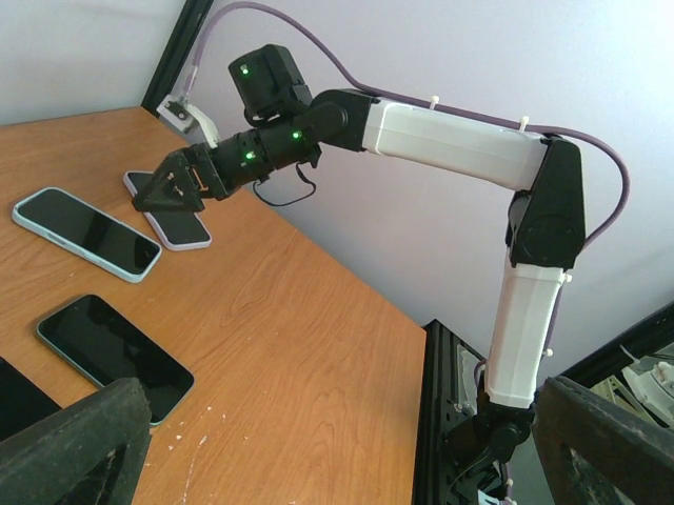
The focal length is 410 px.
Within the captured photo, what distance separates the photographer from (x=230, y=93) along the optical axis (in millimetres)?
783

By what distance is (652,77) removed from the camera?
0.61 meters

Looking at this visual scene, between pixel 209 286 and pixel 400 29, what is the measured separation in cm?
50.9

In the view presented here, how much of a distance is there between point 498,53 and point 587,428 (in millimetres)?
706

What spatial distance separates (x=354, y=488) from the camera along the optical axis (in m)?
0.47

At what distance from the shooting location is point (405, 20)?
2.172 feet

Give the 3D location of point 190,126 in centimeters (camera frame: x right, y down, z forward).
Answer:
(-16.2, -14.3, 46.3)

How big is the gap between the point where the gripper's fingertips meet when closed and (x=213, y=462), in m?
0.36

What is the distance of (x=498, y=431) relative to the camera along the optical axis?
1.664 ft

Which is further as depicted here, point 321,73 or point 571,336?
point 571,336

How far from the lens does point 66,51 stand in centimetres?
55.6

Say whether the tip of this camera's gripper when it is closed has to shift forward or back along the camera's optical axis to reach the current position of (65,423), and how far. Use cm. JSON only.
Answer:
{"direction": "back", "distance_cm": 2.5}

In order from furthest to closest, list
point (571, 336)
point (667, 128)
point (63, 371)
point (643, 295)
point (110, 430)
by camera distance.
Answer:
point (571, 336)
point (643, 295)
point (667, 128)
point (63, 371)
point (110, 430)

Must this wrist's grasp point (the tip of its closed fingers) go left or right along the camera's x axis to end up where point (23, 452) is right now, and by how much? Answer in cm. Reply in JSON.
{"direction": "left", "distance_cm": 4.7}

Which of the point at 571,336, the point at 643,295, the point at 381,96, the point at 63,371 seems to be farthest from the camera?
the point at 571,336

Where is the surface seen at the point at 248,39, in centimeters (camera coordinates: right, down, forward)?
(-15.4, -38.6, 73.7)

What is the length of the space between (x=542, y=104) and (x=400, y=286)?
42.0 cm

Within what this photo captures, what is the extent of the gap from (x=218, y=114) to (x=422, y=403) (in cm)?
64.9

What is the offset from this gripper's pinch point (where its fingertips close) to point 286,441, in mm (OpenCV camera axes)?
(-53, 175, 363)

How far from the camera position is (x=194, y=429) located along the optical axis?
40.4 cm

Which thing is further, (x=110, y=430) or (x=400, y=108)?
(x=400, y=108)

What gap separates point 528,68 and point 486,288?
404mm

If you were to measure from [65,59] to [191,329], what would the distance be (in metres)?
0.42

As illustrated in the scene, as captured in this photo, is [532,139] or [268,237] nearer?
[532,139]

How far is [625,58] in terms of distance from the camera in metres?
0.61

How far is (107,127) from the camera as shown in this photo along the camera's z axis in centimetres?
66.2

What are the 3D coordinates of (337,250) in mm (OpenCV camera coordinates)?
(8, -6, 861)
